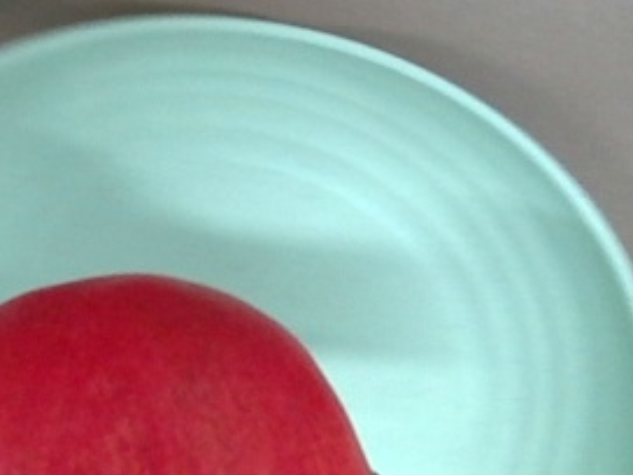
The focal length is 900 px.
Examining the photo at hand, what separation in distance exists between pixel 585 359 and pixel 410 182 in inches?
2.44

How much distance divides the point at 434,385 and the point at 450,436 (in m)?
0.016

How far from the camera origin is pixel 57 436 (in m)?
0.108

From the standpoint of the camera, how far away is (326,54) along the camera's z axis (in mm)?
199

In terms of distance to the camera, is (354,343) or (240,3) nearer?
(240,3)

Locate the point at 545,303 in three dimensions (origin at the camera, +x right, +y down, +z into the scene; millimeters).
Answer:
(54, 15, 228)

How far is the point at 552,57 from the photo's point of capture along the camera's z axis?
0.712ft

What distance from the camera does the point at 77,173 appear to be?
0.209 metres

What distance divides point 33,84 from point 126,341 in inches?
3.90

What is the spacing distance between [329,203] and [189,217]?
0.034 m

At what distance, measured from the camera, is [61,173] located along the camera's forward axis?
20.8cm

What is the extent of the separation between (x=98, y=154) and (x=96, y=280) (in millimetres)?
81

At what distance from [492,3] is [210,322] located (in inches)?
4.71

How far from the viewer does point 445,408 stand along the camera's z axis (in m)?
0.243

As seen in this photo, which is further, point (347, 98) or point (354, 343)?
point (354, 343)

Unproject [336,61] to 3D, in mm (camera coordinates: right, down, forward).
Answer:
(4, -39, 200)

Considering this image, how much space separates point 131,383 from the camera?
0.375 ft

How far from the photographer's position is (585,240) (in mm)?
216

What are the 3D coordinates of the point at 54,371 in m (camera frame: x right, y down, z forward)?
(-0.034, 0.017, 0.115)

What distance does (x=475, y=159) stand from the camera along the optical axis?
211 mm
